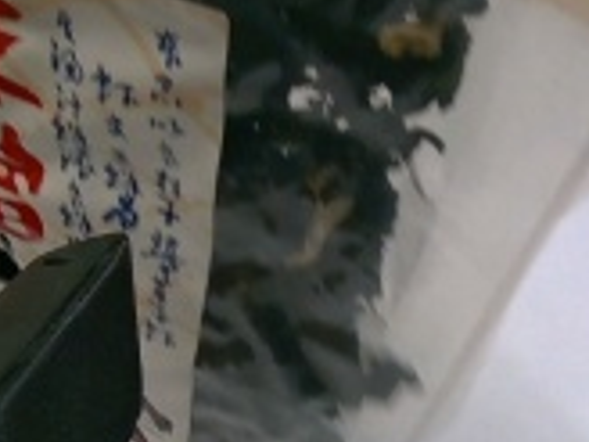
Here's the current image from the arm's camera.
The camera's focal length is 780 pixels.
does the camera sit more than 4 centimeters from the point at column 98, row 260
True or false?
true
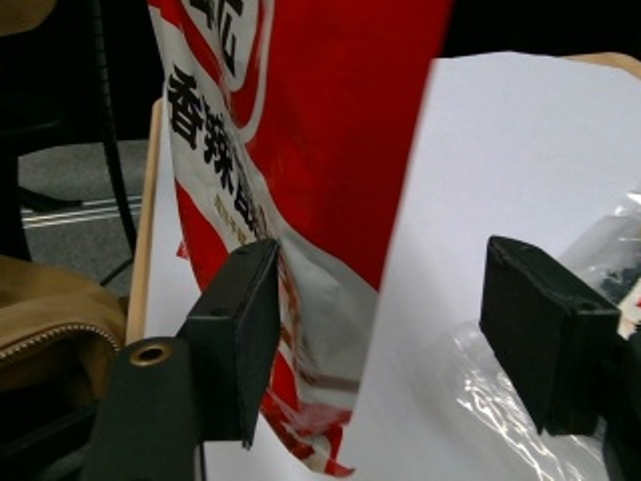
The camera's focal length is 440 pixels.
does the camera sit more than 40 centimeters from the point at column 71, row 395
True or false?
false
